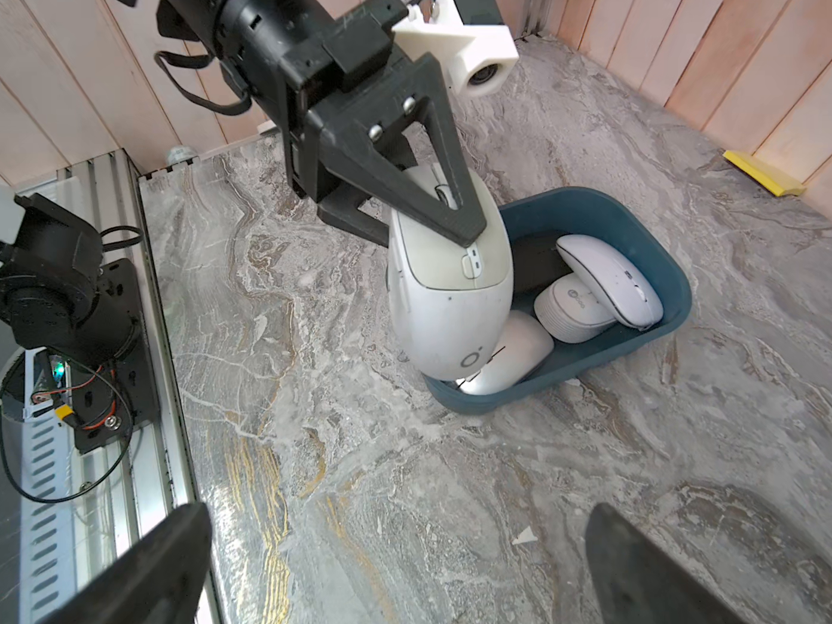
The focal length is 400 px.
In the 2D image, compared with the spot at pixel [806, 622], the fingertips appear higher.
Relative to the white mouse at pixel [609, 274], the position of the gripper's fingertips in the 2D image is lower.
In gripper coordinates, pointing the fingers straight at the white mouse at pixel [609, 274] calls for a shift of 18.7 cm right and 5.7 cm down.
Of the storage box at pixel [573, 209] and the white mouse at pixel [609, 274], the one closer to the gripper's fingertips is the white mouse.
